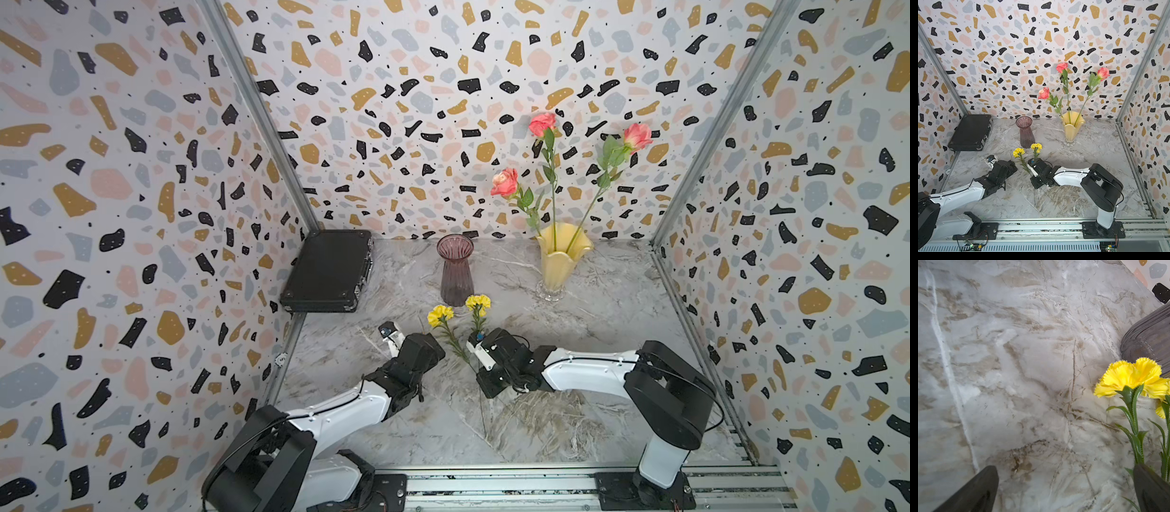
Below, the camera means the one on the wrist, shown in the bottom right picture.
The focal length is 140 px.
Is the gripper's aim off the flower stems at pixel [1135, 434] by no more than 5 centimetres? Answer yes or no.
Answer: no
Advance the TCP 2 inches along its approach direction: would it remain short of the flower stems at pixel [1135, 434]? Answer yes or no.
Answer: yes
